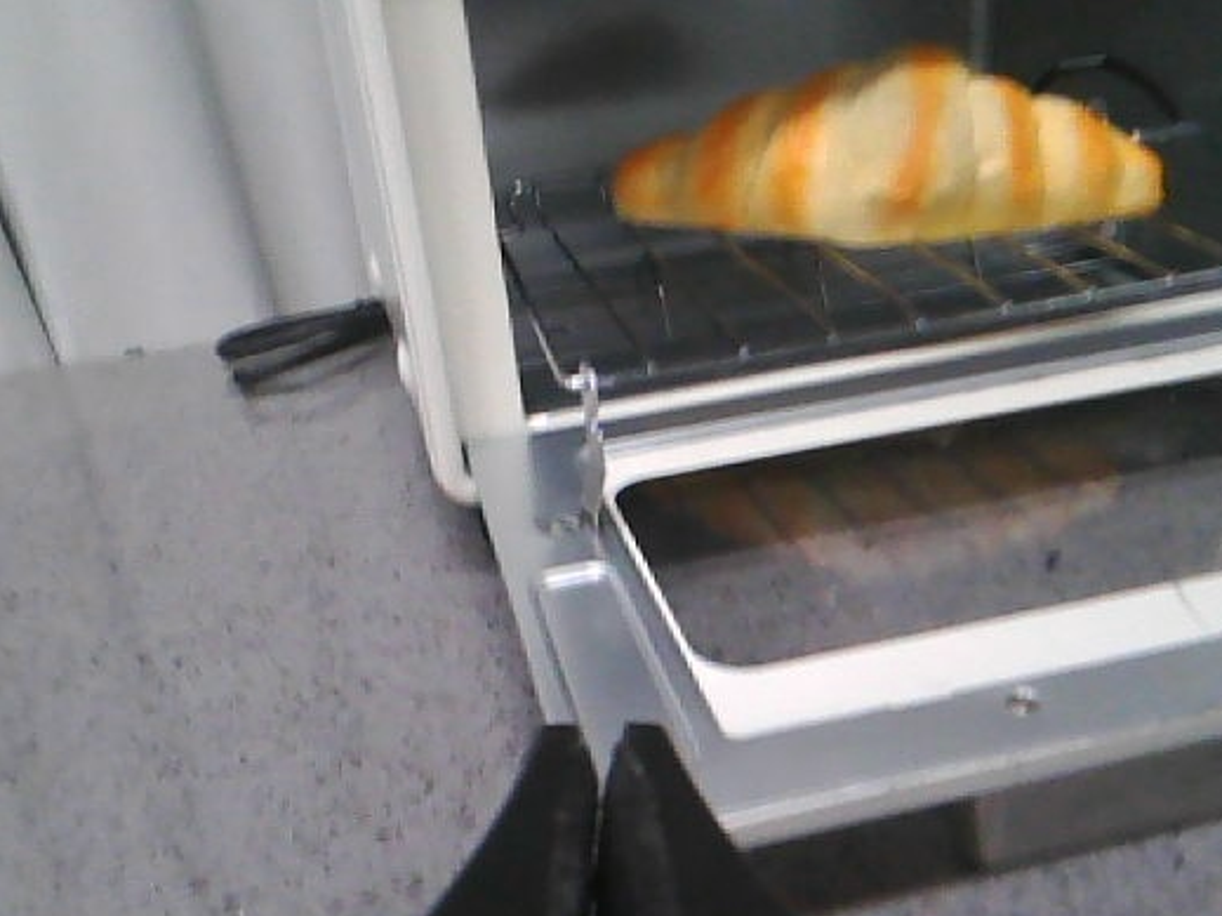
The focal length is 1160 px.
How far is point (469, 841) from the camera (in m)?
0.246
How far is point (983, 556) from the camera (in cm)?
31.8
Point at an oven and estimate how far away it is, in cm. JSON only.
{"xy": [966, 526], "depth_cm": 33.4}
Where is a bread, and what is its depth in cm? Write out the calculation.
Location: (910, 147)
Edge pixels: (612, 183), (1105, 122)
Apparent size = sqrt((1105 - 612)^2 + (183 - 122)^2) = 497 px
True size ≈ 14.3 cm
Depth = focal length * true size / apparent size = 1160 * 14.3 / 497 = 33.4 cm
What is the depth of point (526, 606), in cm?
25.6
